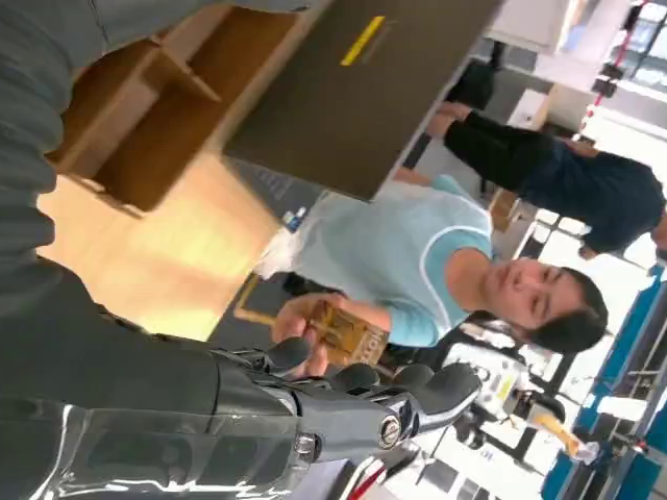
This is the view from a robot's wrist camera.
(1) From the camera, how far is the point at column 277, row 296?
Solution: 261 cm
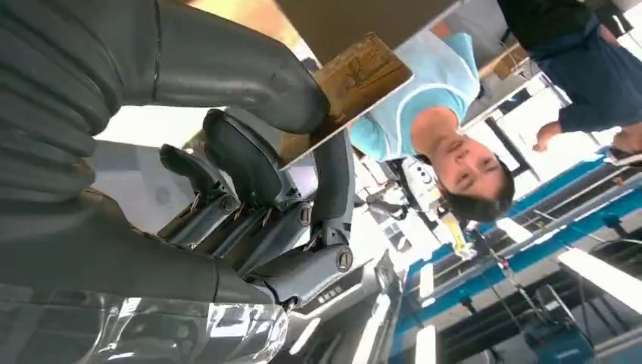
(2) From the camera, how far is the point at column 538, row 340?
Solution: 176 cm
